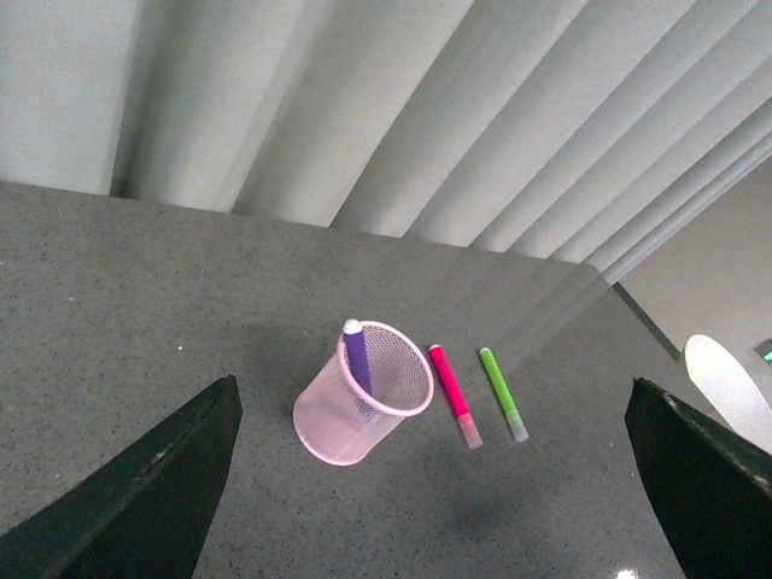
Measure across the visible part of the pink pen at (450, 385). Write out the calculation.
Actual size ~ 13.2 cm
Edge pixels: (433, 345), (477, 447)
Size in the image = sqrt((477 - 433)**2 + (447 - 345)**2) = 111 px
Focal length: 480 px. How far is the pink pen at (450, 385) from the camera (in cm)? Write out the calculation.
Distance = focal length * actual size / size in the image = 480 * 13.2 / 111 = 57.1 cm
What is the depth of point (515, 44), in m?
0.555
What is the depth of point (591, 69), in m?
0.634
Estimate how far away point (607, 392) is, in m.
0.777
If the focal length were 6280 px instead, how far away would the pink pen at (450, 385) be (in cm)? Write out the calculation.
Distance = focal length * actual size / size in the image = 6280 * 13.2 / 111 = 746.8 cm
